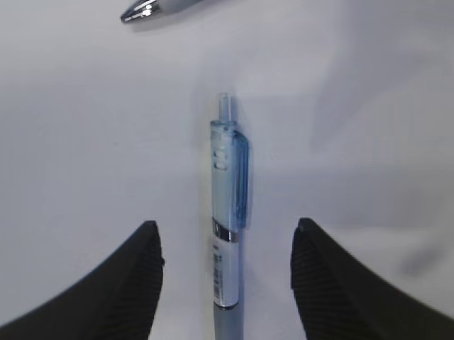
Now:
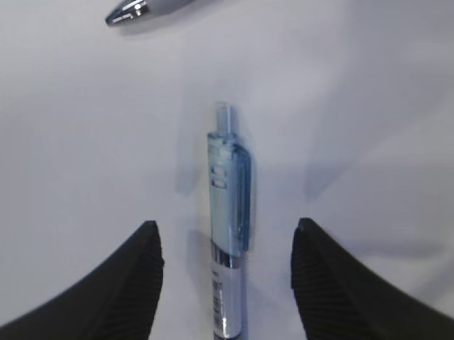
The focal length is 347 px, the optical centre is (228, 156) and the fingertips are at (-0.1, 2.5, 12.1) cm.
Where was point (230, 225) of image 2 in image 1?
[230, 203]
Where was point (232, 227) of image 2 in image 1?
[231, 205]
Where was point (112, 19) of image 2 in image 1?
[125, 18]
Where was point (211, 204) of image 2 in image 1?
[213, 185]
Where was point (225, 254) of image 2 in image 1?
[225, 229]
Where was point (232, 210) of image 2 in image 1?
[231, 189]
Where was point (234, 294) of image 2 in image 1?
[232, 266]
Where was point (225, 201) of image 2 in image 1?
[226, 182]
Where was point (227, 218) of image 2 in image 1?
[227, 197]
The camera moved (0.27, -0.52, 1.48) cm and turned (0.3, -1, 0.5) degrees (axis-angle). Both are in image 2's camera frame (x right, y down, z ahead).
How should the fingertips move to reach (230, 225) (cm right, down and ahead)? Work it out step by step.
Match in image 1: (230, 203)
Lens distortion: small
Without the rotation = (230, 203) rotated by (-0.3, 1, -0.5) degrees = (236, 205)
Disparity in y = 205 − 225 = -20 px
Pixels from centre = 205 − 156 = 49 px
Depth = (focal length × move down − pixels from centre × move ahead) / disparity = (347 × (-0.52) − 49 × 1.48) / (-20) = (-180.44 − 72.52) / (-20) = -252.96 / (-20) = 12.6 cm
Right of the camera = (x − centre x) × depth / focal length = (230 − 228) × 12.6 / 347 = 0.1 cm
Down from the camera = (y − centre y) × depth / focal length = (225 − 156) × 12.6 / 347 = 2.5 cm
Offset = (right, down, depth) − fingertips = (0.1, 2.5, 12.6) − (-0.1, 2.5, 12.1) = (0.2, 0.0, 0.5) cm
Is that point where the fingertips would close? yes
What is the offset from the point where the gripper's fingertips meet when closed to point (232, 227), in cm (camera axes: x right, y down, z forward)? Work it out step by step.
Match in image 1: (231, 205)
Lens distortion: small
Without the rotation = (231, 205) rotated by (-0.3, 1, -0.5) degrees = (237, 207)
Disparity in y = 207 − 227 = -20 px
Pixels from centre = 207 − 156 = 51 px
Depth = (focal length × move down − pixels from centre × move ahead) / disparity = (347 × (-0.52) − 51 × 1.48) / (-20) = (-180.44 − 75.48) / (-20) = -255.92 / (-20) = 12.8 cm
Right of the camera = (x − centre x) × depth / focal length = (232 − 228) × 12.8 / 347 = 0.1 cm
Down from the camera = (y − centre y) × depth / focal length = (227 − 156) × 12.8 / 347 = 2.6 cm
Offset = (right, down, depth) − fingertips = (0.1, 2.6, 12.8) − (-0.1, 2.5, 12.1) = (0.2, 0.1, 0.7) cm
Is that point where the fingertips would close? maybe
